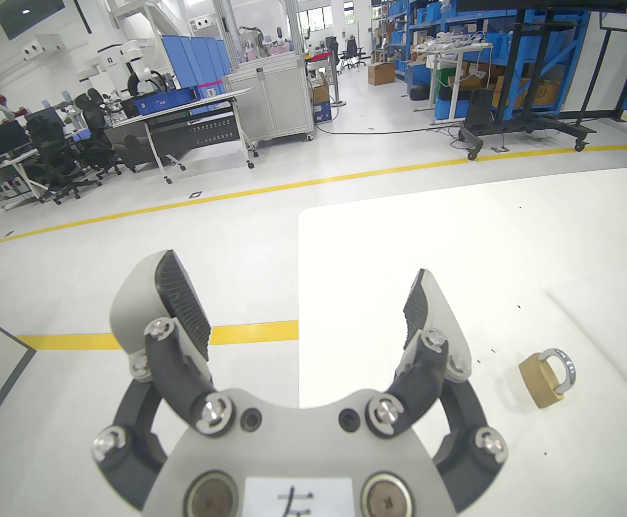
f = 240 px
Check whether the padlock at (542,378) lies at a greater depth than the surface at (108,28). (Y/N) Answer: N.
